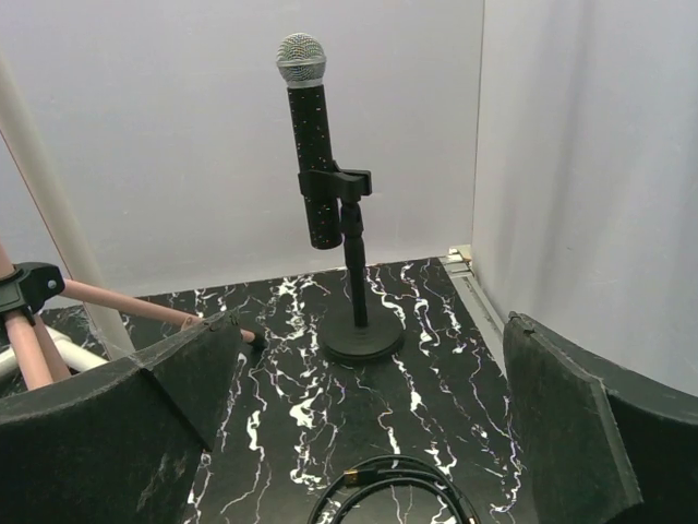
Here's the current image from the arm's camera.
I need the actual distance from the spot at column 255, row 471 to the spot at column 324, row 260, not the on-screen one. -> 39.0 cm.
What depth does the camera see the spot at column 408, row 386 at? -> 54.5 cm.
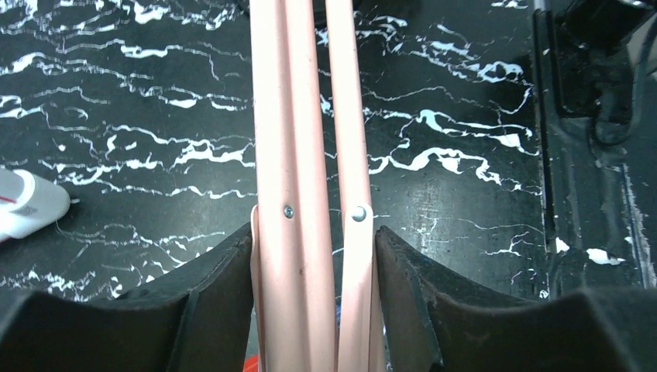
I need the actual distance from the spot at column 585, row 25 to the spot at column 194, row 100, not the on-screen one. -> 38.7 cm.
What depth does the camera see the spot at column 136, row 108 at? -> 33.0 cm.
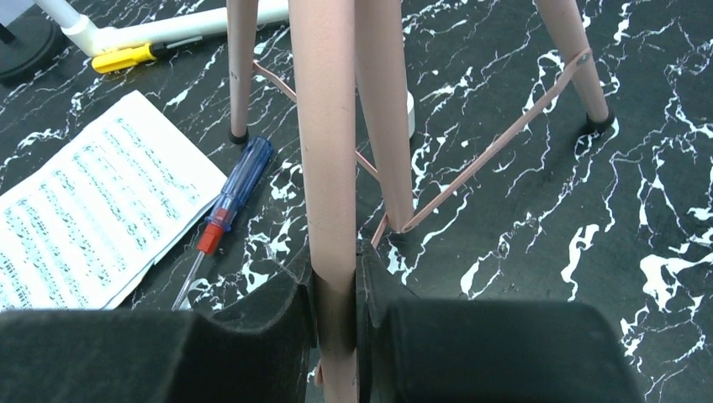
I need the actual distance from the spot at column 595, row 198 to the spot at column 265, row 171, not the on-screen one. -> 28.7 cm.
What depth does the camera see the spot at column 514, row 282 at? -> 27.0 cm.
